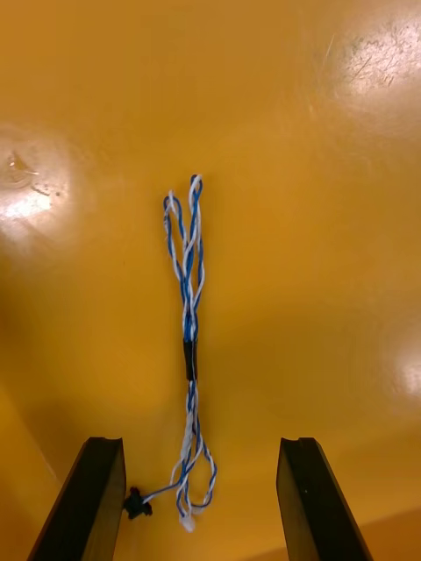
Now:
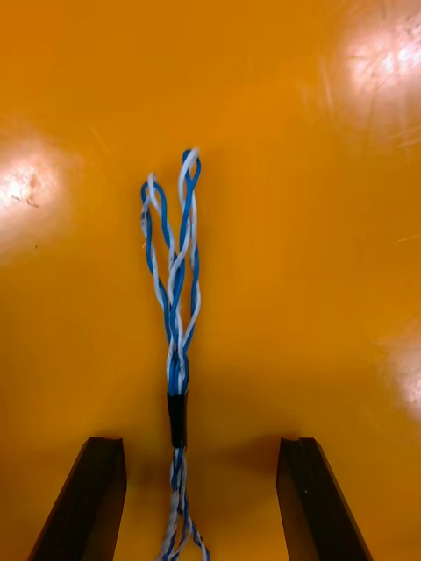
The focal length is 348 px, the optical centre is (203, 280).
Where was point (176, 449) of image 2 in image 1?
[190, 381]
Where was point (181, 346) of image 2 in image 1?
[192, 306]
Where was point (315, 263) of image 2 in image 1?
[283, 246]
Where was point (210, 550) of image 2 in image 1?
[217, 464]
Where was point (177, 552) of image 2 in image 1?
[192, 463]
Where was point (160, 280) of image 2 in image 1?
[177, 261]
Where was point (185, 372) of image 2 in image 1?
[195, 324]
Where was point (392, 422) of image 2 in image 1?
[345, 361]
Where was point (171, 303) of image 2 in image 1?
[185, 276]
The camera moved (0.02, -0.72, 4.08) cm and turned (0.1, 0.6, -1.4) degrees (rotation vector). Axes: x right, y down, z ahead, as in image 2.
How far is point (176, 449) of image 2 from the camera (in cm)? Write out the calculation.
Match in image 1: (190, 381)
Lens distortion: small
With the camera's turn undone = (190, 381) rotated by (-0.1, -0.6, 1.4) degrees = (184, 381)
Shift in y = 381 - 449 = -68 px
Pixels from centre = 381 - 280 = 101 px
Depth = (focal length · move down - pixels from centre · move ahead) / shift = (348 · (-0.72) - 101 · 4.08) / (-68) = (-250.56 - 412.08) / (-68) = -662.64 / (-68) = 9.7 cm
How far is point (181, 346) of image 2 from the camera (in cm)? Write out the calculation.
Match in image 1: (192, 306)
Lens distortion: small
With the camera's turn undone = (192, 306) rotated by (-0.1, -0.6, 1.4) degrees = (188, 306)
Shift in y = 306 - 346 = -40 px
Pixels from centre = 306 - 280 = 26 px
Depth = (focal length · move down - pixels from centre · move ahead) / shift = (348 · (-0.72) - 26 · 4.08) / (-40) = (-250.56 - 106.08) / (-40) = -356.64 / (-40) = 8.9 cm
